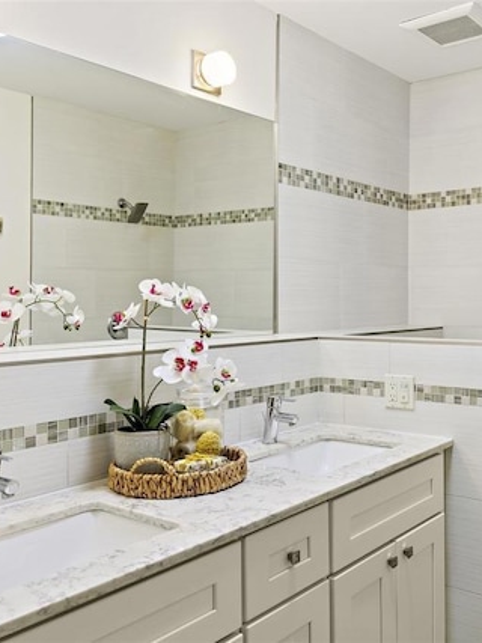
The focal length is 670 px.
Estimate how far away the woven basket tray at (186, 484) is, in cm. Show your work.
Edges: (107, 486), (248, 466)
Actual size ≈ 34.7 cm
Size in the image = √((248 - 107)² + (486 - 466)²) = 142 px
Distance = focal length × actual size / size in the image = 670 × 34.7 / 142 = 163.7 cm
